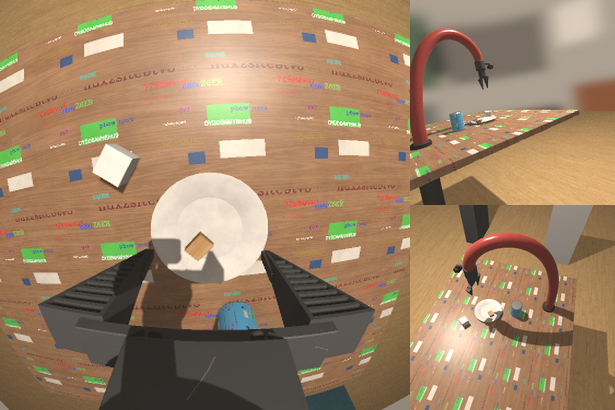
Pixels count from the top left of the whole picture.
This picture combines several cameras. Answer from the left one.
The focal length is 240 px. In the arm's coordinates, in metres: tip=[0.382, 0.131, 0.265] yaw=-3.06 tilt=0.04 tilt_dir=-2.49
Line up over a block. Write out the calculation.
Block: at (199, 246)
Where the gripper would land: (202, 192)
Gap right in the picture ≈ -0.006 m
Gap up in the picture ≈ -0.087 m
Picture right, in the arm's axes = (cos(yaw), sin(yaw)) = (cos(-3.06), sin(-3.06)) = (-0.997, -0.082)
Picture up, in the arm's axes = (-sin(yaw), cos(yaw)) = (0.082, -0.997)
Move = gap right × picture right + gap up × picture up = -0.006 × (-0.997, -0.082) + (-0.087) × (0.082, -0.997) = (-0.001, 0.087) m
New position = tip + move = (0.382, 0.131) + (-0.001, 0.087) = (0.381, 0.218) m
Length of the move = √((-0.001)² + 0.087²) = 0.087 m
Already lined up (within 0.02 m)? 0.087 ≥ 0.02, so no
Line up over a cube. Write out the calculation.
Cube: at (115, 164)
Where the gripper would land: (202, 192)
Gap right in the picture ≈ -0.125 m
Gap up in the picture ≈ 0.049 m
Picture right, in the arm's axes = (cos(yaw), sin(yaw)) = (cos(-3.06), sin(-3.06)) = (-0.997, -0.082)
Picture up, in the arm's axes = (-sin(yaw), cos(yaw)) = (0.082, -0.997)
Move = gap right × picture right + gap up × picture up = -0.125 × (-0.997, -0.082) + 0.049 × (0.082, -0.997) = (0.129, -0.039) m
New position = tip + move = (0.382, 0.131) + (0.129, -0.039) = (0.511, 0.092) m
Length of the move = √(0.129² + (-0.039)²) = 0.135 m
Already lined up (within 0.02 m)? 0.135 ≥ 0.02, so no
